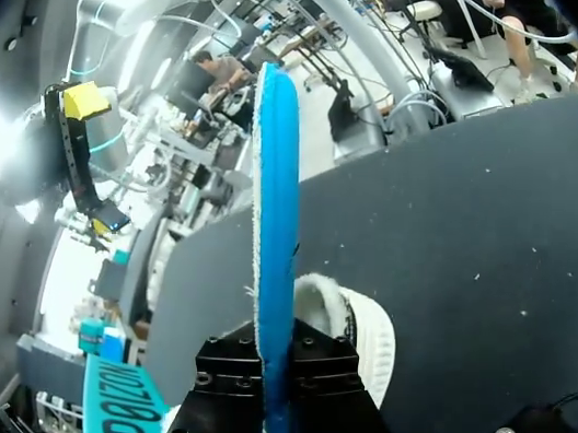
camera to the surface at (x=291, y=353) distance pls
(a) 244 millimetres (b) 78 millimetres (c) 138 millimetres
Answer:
b
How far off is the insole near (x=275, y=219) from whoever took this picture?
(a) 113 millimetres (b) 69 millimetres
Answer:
b
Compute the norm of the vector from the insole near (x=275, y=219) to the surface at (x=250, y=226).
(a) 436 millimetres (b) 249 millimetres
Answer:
b
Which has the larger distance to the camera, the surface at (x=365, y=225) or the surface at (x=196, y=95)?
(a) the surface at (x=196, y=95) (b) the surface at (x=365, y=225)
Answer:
a
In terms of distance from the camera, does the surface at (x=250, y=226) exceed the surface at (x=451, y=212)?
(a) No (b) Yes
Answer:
b
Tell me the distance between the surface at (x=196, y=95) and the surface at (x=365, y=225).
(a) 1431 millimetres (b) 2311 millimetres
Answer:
b
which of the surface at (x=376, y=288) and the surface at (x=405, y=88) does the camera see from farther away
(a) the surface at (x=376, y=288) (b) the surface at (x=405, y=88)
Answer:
b
